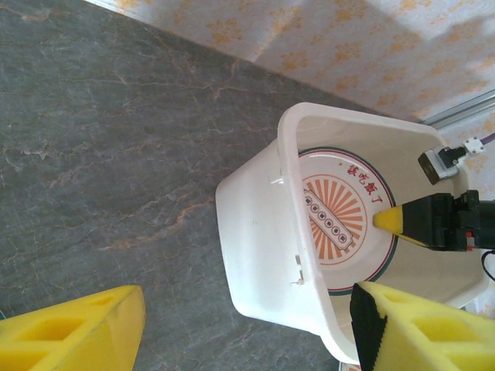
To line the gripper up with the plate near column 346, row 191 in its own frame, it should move 13.0 cm to the right and 11.0 cm down.
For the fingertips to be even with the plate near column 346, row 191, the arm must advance 29.4 cm.
